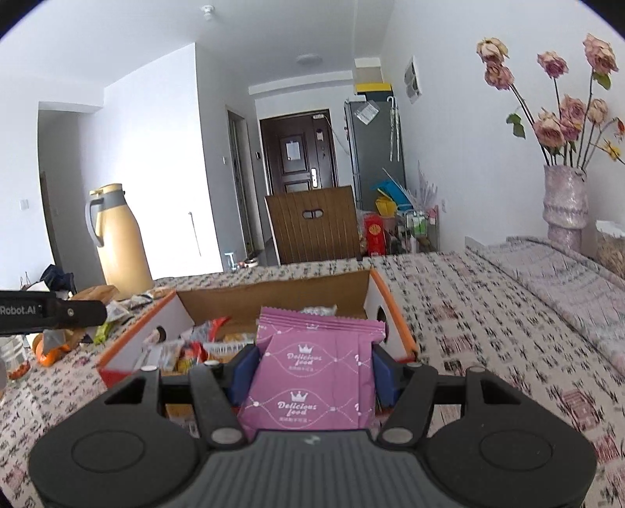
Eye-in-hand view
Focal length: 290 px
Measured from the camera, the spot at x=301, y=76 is 3.71 m away.
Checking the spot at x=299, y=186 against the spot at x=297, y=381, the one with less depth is the spot at x=297, y=381.
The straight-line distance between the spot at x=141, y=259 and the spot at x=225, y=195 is 2.63 m.
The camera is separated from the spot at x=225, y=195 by 3.10 m.
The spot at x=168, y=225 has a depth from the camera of 2.79 m.
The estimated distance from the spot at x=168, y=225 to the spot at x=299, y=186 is 2.52 m.
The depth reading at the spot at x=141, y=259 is 0.69 m.
